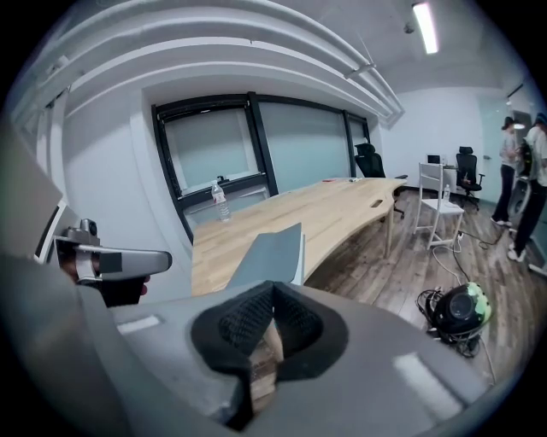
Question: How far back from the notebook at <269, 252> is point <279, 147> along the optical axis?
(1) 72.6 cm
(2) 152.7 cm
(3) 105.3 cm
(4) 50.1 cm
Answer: (3)

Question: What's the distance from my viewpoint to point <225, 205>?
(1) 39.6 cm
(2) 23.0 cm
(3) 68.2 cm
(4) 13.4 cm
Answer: (3)

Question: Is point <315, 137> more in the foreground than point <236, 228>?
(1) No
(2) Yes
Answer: (1)

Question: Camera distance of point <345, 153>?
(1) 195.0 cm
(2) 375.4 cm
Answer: (1)

